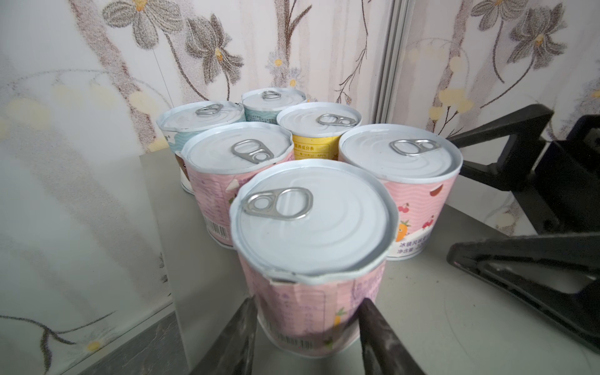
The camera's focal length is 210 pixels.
Give the depth of point (x=402, y=240) relative to the camera. -> ~13.2 centimeters
Let me know the depth of point (x=550, y=217). -> ~14.4 centimeters
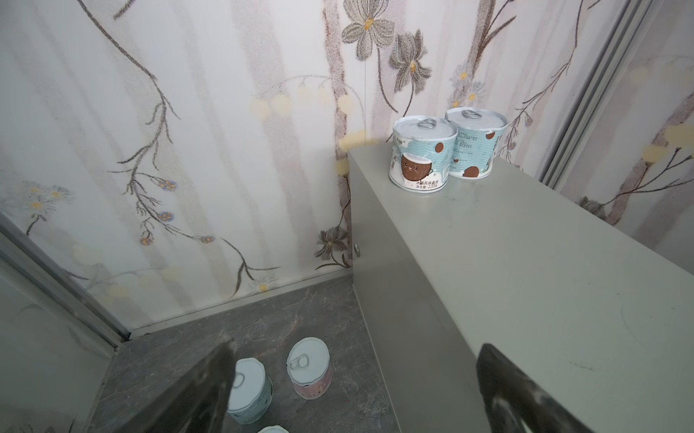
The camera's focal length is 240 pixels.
Give the depth of point (x=241, y=118) relative to the camera. -> ~41.1 centimeters
Let me know the depth of point (x=196, y=371). -> ~7.4 centimeters
